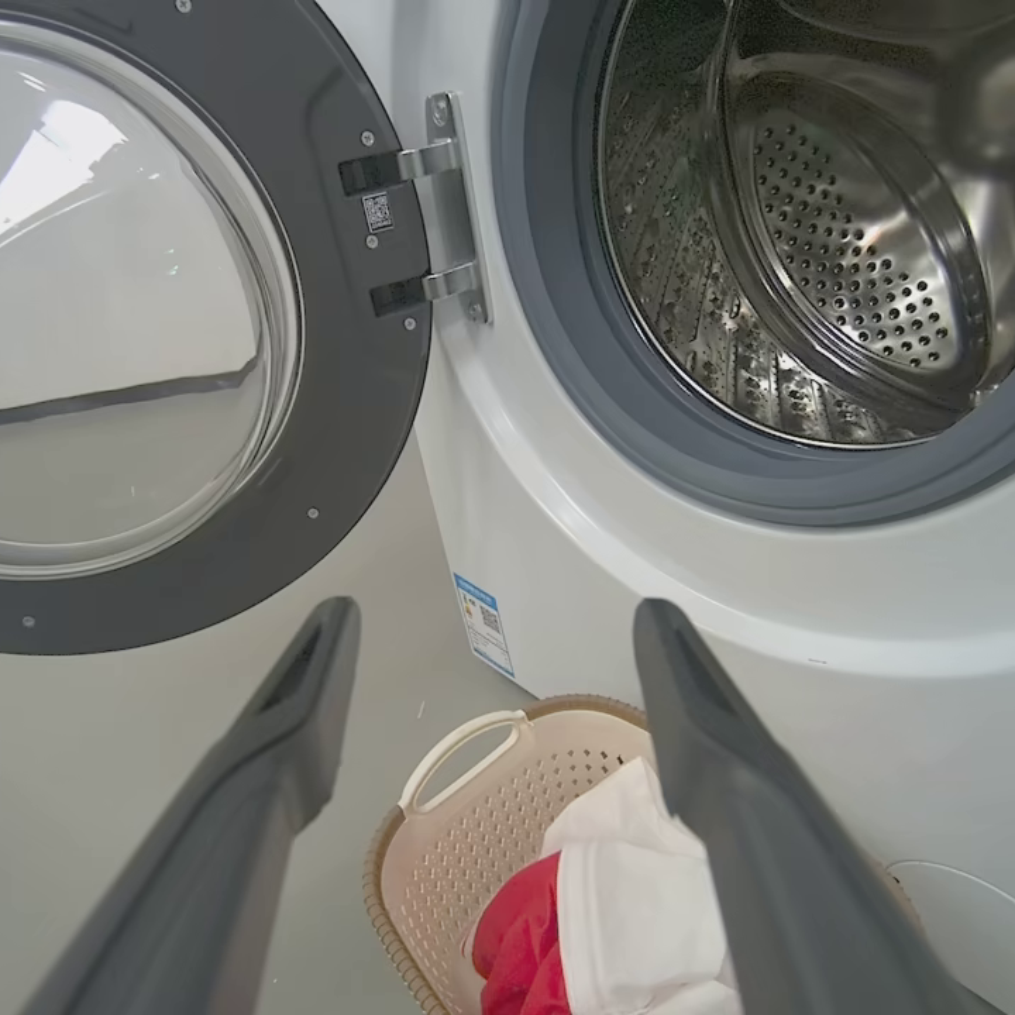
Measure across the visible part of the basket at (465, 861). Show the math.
True size ≈ 21.9 cm
Opposite edges: (396, 967), (576, 696)
Apparent size = √((576 - 396)² + (967 - 696)²) = 325 px
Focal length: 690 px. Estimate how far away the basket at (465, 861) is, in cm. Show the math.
Depth = focal length × true size / apparent size = 690 × 21.9 / 325 = 46.5 cm
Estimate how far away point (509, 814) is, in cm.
52.7
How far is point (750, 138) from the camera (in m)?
0.640
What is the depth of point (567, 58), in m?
0.381
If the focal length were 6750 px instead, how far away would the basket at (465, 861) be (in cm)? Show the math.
Depth = focal length × true size / apparent size = 6750 × 21.9 / 325 = 454.8 cm
